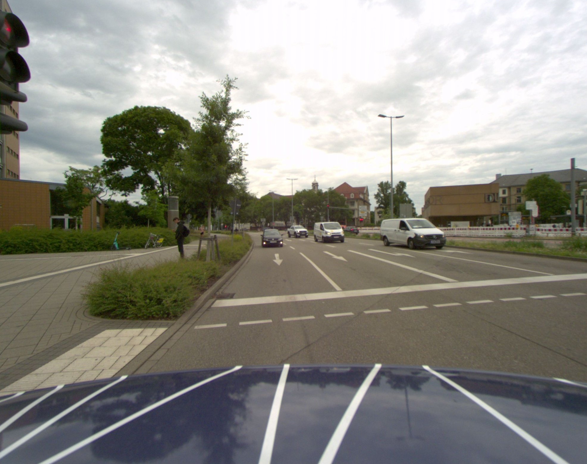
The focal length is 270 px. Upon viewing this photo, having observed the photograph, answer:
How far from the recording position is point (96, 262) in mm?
11932

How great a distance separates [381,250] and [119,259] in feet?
45.4

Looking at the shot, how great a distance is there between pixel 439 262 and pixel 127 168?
161 ft

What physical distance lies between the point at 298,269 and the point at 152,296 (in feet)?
20.4

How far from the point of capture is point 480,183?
41.4m

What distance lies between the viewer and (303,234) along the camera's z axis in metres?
39.7

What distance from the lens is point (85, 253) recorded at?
53.6ft

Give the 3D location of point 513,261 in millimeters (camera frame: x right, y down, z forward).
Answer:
(8203, 1100, 10275)

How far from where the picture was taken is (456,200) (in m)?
42.6

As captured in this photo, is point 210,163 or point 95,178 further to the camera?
point 95,178

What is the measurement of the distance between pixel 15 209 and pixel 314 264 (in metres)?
23.6

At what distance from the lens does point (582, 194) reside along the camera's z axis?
26.5 meters

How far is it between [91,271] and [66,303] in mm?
4501

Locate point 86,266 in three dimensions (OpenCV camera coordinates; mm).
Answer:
(-8250, 1368, 10654)

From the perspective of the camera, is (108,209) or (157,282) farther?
(108,209)

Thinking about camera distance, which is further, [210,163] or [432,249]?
[432,249]

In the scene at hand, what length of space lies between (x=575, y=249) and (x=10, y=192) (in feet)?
113

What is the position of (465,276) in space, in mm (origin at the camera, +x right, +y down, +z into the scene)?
(5096, 1304, 8143)

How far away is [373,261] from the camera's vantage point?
1186cm

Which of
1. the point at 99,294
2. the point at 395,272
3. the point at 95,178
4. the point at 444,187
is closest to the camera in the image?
the point at 99,294

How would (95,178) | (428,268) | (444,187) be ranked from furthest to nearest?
(95,178) → (444,187) → (428,268)

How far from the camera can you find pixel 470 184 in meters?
41.9

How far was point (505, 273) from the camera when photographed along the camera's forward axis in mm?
8241
